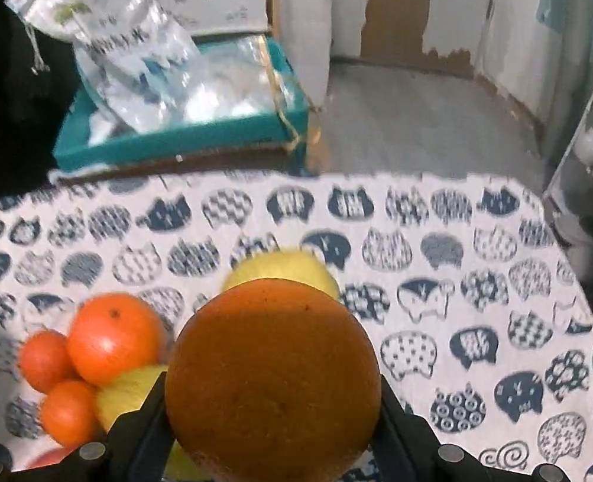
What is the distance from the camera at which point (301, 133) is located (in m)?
0.48

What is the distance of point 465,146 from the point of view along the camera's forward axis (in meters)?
1.10

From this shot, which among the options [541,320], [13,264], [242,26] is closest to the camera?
[541,320]

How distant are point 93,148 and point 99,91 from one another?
0.12 m

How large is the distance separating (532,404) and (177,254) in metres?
0.30

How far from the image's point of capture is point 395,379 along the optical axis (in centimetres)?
22.8

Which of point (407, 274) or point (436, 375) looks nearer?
point (436, 375)

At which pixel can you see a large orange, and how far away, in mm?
[272,387], 79 mm

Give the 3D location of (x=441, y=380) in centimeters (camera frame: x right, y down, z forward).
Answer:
(10.3, 9.3, 22.6)

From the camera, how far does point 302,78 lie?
3.499 ft

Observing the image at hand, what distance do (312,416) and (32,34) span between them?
0.57 metres

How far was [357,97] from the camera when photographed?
1.26 metres

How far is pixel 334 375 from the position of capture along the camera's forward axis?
83 mm

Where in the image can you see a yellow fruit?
(281, 268)

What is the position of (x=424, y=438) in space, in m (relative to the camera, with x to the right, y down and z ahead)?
(0.032, 0.046, 0.075)

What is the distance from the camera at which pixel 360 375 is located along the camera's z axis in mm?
86

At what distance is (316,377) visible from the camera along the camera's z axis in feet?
0.27

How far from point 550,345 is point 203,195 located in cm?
30.6
